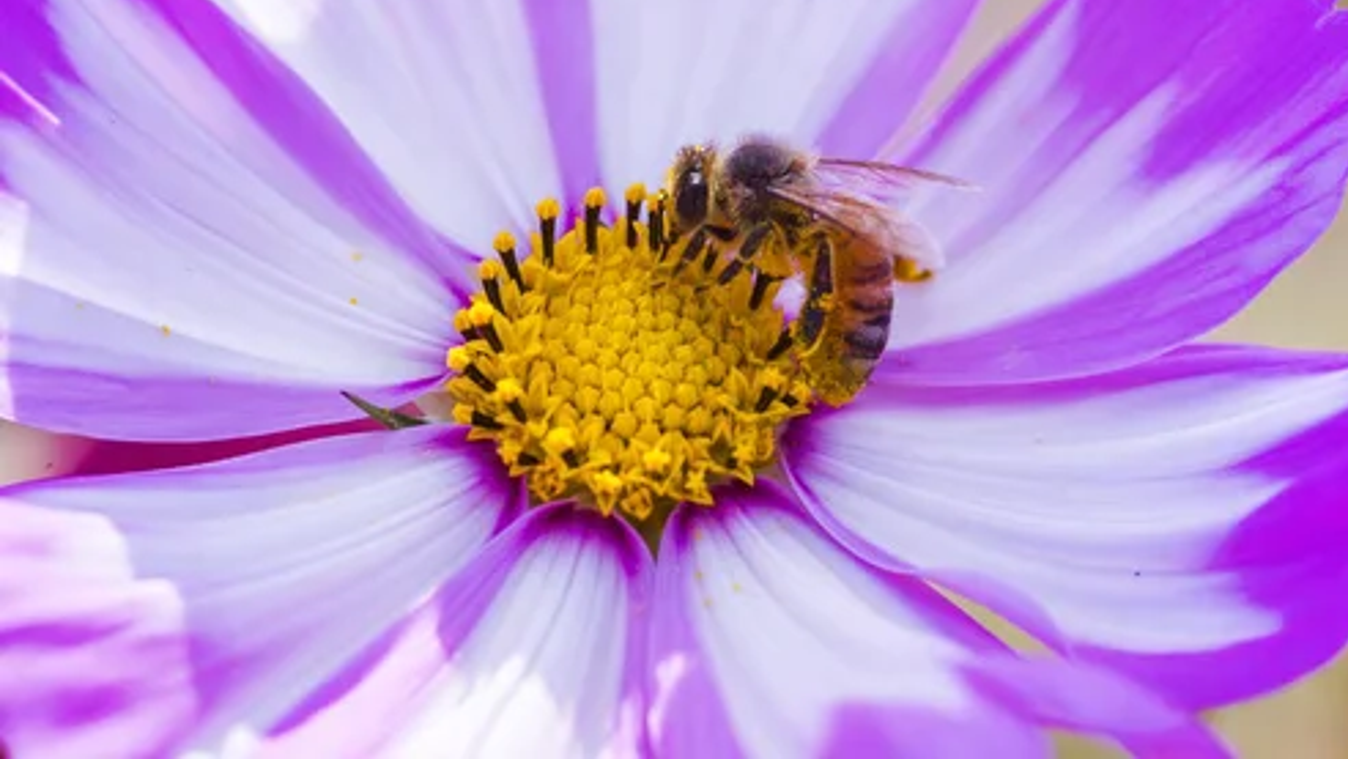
Measured from the camera, the honey bee near (812, 237) is 0.138 m away.
Measured from the camera, the disc floret near (623, 360) is 0.137 m away.
Seen from the camera, the purple and white petal near (1143, 505) lies at a depth of 0.130 m.
The estimated depth of the spot at pixel (1332, 448) from the camera is 0.125 m.
